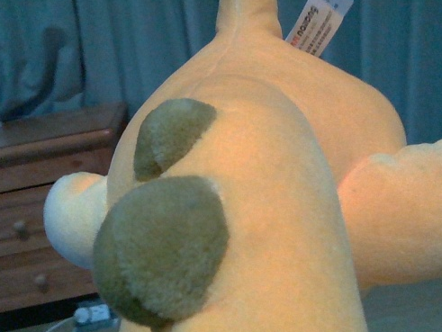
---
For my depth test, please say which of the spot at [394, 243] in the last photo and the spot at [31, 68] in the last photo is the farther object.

the spot at [31, 68] in the last photo

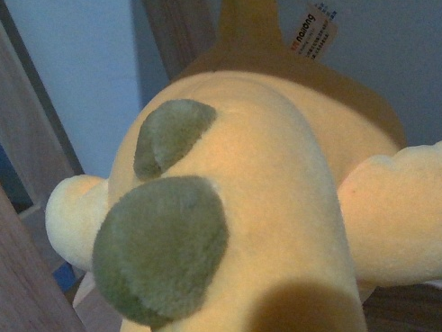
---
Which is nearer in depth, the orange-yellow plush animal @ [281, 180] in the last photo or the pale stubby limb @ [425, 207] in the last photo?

the orange-yellow plush animal

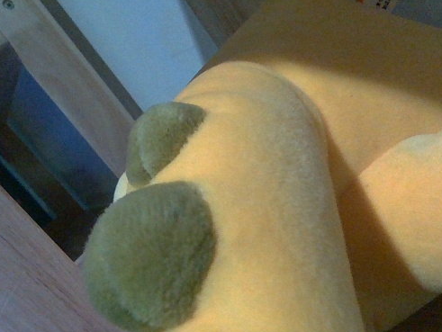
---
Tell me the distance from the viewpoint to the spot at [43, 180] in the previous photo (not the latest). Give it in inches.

18.1 inches

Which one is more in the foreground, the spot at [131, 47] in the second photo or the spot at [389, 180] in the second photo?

the spot at [389, 180] in the second photo

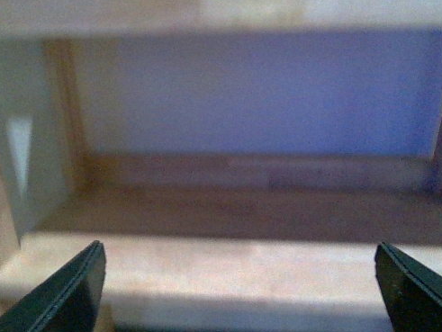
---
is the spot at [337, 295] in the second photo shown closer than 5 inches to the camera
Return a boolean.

true

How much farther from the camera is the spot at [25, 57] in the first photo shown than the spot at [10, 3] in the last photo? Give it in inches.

28.4 inches

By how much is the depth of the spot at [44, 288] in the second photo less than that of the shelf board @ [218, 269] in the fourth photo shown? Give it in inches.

9.6 inches

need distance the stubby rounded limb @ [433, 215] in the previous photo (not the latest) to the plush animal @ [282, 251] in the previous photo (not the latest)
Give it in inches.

2.4 inches

